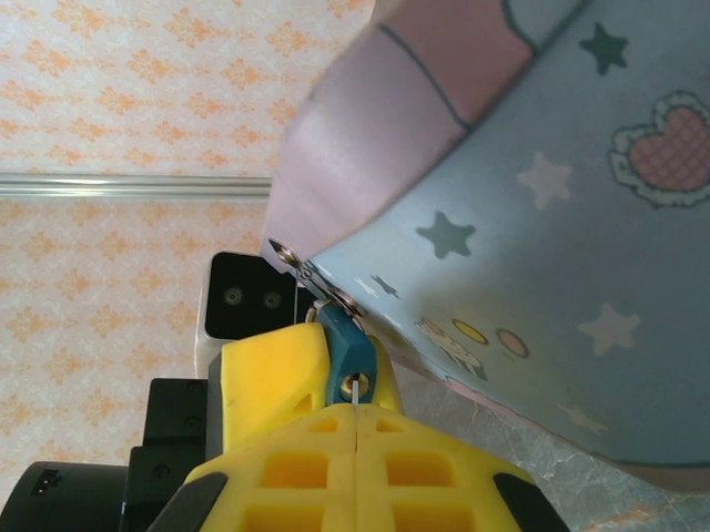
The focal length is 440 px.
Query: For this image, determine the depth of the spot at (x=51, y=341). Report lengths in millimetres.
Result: 714
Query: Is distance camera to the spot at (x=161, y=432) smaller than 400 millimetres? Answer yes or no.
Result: Yes.
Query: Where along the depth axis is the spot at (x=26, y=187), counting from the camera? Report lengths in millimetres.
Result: 778
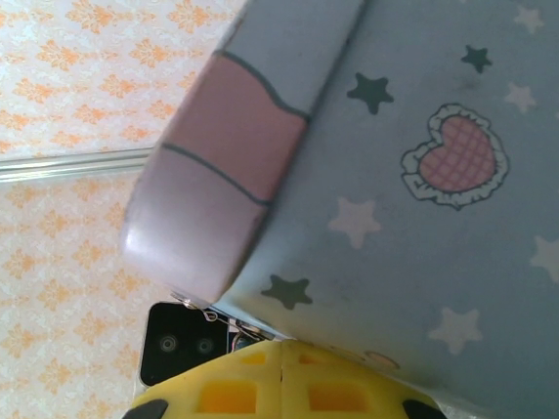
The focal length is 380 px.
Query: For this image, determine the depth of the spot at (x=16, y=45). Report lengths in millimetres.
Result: 515
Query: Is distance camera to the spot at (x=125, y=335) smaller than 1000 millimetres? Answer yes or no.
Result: Yes.
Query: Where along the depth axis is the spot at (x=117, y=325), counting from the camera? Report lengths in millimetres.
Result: 710
